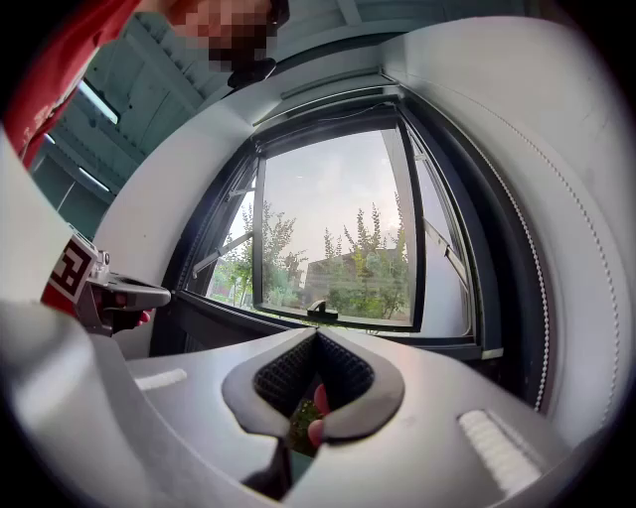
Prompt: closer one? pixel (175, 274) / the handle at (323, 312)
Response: Pixel (175, 274).

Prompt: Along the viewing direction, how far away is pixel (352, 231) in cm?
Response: 53.9 cm.

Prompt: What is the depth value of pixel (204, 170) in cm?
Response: 44.7 cm.

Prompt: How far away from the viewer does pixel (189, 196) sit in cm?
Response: 40.9 cm.

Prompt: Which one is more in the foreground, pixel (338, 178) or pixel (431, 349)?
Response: Pixel (431, 349).

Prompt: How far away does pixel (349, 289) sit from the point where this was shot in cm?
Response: 53.6 cm.

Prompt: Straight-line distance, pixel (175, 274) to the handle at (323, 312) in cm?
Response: 51.6 cm.

